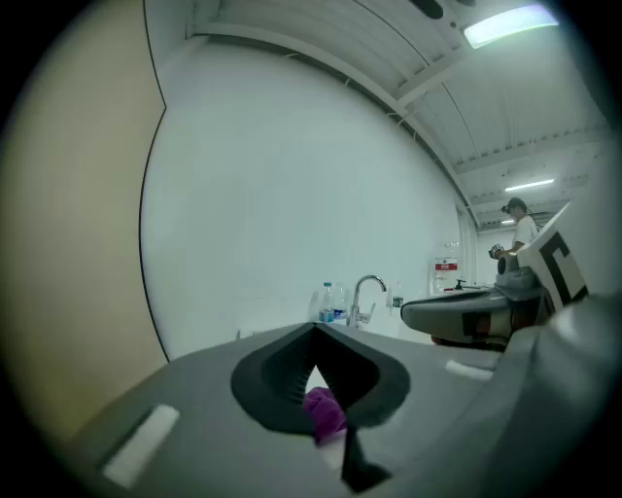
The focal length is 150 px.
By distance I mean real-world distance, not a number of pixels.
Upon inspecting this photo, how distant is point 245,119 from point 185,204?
517 mm

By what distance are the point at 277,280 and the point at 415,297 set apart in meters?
1.14

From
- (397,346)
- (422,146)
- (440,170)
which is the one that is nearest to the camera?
(397,346)

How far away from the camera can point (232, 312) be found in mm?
488

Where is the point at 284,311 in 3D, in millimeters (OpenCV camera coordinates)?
(-116, 260, 577)

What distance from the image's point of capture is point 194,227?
1.480 ft

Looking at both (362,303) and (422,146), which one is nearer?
(362,303)

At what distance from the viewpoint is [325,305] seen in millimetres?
608

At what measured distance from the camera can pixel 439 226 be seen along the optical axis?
1.43m

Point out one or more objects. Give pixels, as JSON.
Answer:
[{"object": "person", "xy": [521, 230]}]

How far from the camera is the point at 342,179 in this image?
2.548 ft

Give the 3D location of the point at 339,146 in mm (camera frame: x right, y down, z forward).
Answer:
(172, -644, 800)

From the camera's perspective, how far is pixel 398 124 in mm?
1303

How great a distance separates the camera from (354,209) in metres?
0.79

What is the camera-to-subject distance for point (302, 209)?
651 mm

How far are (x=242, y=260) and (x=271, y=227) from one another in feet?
0.57

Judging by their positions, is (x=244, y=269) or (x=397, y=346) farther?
(x=244, y=269)

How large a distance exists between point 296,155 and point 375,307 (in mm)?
972
